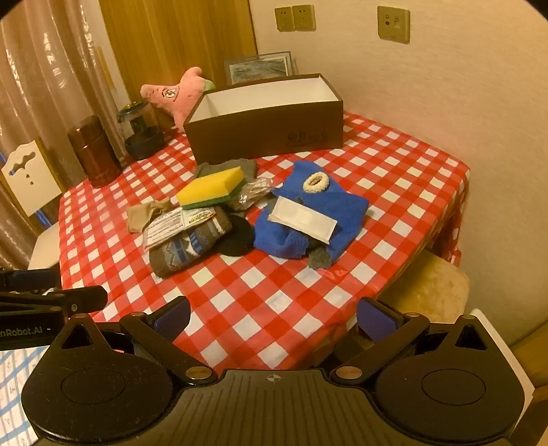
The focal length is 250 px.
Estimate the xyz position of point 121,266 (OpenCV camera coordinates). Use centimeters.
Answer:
(-27.6, 5.4, 40.4)

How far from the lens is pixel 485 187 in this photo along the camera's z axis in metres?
0.451

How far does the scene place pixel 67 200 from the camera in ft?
1.966

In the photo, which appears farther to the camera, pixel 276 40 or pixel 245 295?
pixel 276 40

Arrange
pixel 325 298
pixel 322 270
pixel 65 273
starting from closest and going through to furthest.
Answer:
pixel 325 298 → pixel 322 270 → pixel 65 273

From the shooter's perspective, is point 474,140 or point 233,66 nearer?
point 474,140

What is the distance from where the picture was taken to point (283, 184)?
0.480 meters

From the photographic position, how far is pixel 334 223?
0.352 metres

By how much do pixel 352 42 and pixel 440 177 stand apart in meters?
0.421

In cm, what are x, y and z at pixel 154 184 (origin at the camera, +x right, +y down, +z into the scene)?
(-28.8, -12.6, 56.2)

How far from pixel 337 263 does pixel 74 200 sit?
737 mm

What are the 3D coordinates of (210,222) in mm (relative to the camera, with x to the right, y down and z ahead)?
(-100, -23, 397)

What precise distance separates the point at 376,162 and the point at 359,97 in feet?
0.881

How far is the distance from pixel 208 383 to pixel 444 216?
19.61 inches

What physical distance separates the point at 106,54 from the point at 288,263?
3.476 feet

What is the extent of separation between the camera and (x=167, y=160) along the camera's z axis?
2.064 feet

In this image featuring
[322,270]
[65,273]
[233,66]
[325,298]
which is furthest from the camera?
[233,66]

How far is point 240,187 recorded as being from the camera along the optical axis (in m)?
0.435

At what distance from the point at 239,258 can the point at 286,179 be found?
0.192m

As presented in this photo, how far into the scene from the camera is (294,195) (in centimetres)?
43.4

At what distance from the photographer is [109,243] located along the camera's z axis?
1.476 feet

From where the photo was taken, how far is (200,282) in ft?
1.204

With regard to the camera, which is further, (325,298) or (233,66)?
(233,66)
